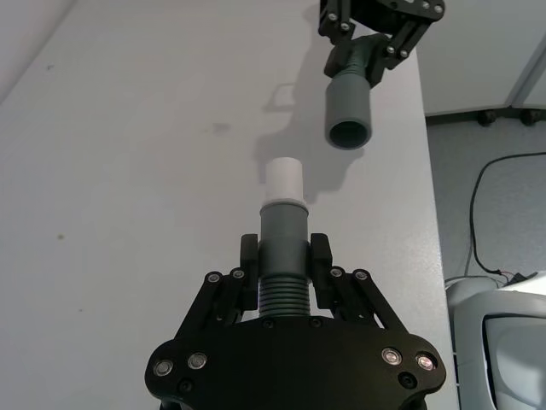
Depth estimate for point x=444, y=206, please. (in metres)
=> 0.993 metres
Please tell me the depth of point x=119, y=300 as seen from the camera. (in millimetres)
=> 265 millimetres
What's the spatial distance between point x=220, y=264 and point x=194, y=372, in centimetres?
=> 17.4 centimetres
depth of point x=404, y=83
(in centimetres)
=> 34.0 centimetres
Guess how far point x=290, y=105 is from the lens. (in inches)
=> 14.6 inches
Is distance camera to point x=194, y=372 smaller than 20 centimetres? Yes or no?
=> yes
